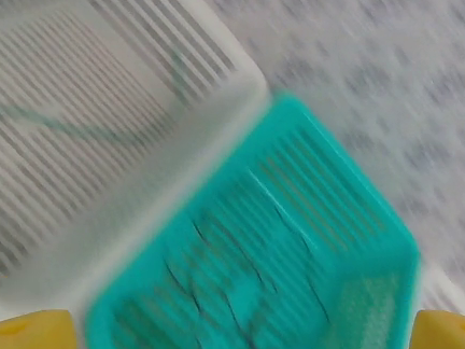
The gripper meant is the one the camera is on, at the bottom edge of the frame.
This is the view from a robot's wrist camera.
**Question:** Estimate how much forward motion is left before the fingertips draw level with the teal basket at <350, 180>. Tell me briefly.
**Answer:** 38.2 cm or so.

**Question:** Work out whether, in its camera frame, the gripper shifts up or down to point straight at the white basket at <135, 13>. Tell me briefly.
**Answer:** Looks like up.

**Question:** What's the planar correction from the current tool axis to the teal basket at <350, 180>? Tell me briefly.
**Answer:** Move 12.9 cm right and 15.0 cm down.

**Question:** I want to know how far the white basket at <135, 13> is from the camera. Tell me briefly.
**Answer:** It's about 46.3 cm away.

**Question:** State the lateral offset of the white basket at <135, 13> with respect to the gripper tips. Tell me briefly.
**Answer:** Best guess: 11.8 cm left.

